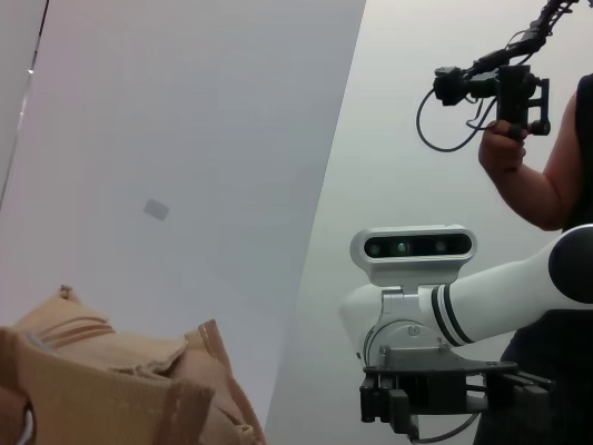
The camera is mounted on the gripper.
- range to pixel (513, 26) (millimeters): 2242
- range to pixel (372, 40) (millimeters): 2232
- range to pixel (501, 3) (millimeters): 2247
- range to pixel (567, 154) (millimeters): 1035
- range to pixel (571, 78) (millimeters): 2140
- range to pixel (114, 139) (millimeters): 907
